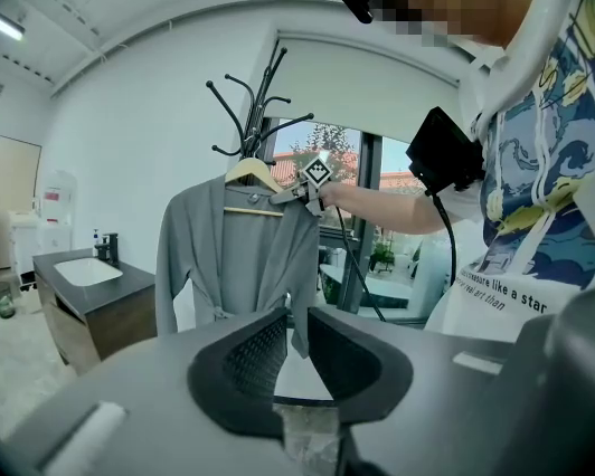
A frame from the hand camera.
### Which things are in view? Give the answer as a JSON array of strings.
["grey robe", "wooden hanger", "black coat stand", "sink", "faucet", "cabinet", "window", "roller blind", "person", "handheld gripper device", "black gripper jaws", "cable"]

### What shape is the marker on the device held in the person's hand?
It is a square turned on its corner, like a diamond.

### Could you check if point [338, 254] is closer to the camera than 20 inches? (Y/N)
N.

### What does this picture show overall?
A wide-angle view of a bright room where a person holding a gripper-like device reaches toward a grey robe on a hanger, with a coat stand, a sink and windows behind.

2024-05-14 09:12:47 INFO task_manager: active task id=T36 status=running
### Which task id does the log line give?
T36

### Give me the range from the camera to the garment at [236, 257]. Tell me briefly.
The garment at [236, 257] is at a depth of 18.7 inches.

